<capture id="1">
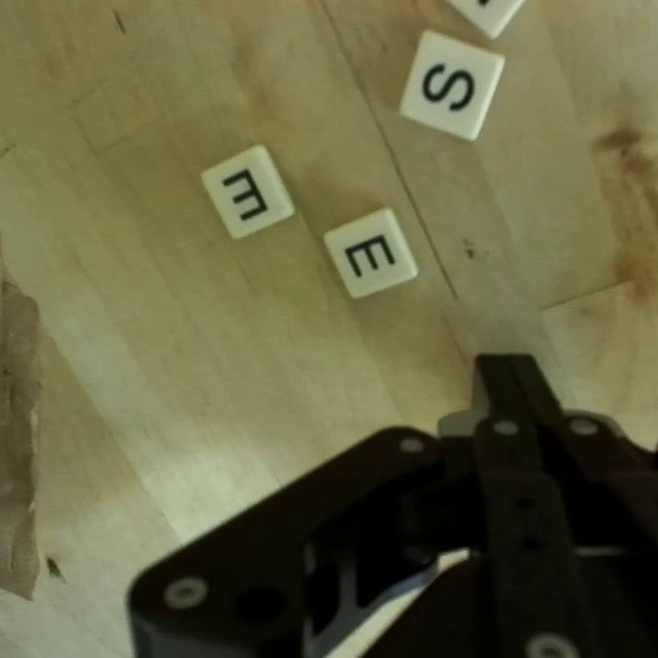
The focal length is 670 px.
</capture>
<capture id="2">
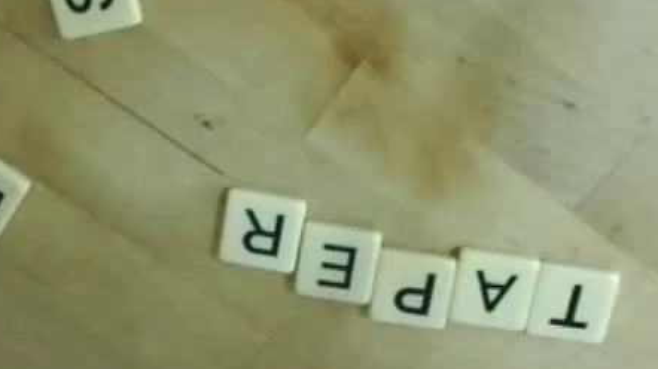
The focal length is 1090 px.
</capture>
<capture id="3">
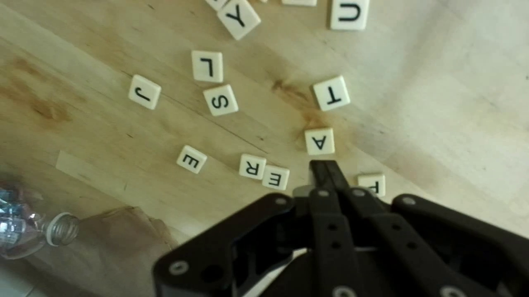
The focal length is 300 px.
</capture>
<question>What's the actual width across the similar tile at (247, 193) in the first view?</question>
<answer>19 mm</answer>
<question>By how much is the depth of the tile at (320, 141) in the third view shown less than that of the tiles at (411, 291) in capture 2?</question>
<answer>56 mm</answer>
